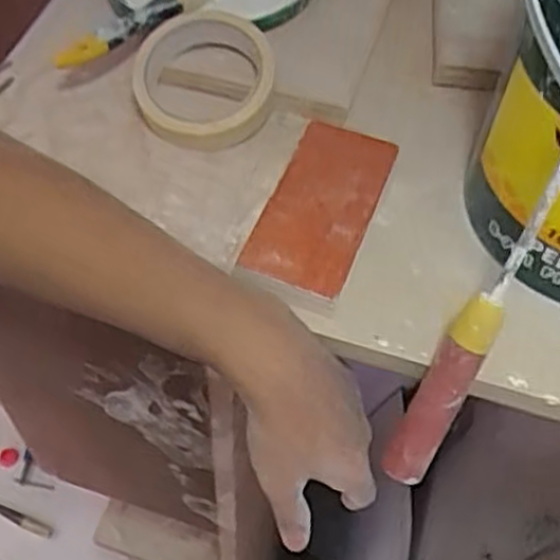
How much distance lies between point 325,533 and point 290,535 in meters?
1.374

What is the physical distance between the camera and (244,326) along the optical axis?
0.407 meters

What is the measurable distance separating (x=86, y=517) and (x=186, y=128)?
1203 millimetres

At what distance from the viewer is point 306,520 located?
492 millimetres

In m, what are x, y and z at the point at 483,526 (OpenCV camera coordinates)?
(0.375, 0.456, 1.460)

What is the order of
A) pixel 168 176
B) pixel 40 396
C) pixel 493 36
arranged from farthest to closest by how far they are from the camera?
pixel 40 396
pixel 493 36
pixel 168 176

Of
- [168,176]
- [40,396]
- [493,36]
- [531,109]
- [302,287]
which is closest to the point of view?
[531,109]

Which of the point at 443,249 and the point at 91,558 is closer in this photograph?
the point at 443,249

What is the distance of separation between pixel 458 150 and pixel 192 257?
212mm

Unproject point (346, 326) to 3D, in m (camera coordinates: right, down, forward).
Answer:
(0.040, 0.028, 0.462)

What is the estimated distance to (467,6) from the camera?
0.584 metres

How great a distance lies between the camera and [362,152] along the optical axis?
498 mm

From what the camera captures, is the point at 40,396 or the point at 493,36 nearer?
the point at 493,36

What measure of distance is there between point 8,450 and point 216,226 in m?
1.223

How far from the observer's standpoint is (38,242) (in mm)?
412

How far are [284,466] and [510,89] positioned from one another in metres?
0.243

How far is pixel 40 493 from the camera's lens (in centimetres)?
151.9

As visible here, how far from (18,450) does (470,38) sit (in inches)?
50.78

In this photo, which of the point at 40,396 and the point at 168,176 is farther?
the point at 40,396

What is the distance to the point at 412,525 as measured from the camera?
1.591 metres

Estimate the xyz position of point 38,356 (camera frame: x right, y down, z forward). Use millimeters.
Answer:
(-188, 59, 591)

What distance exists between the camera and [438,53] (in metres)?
0.539

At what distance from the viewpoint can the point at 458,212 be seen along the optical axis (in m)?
0.498
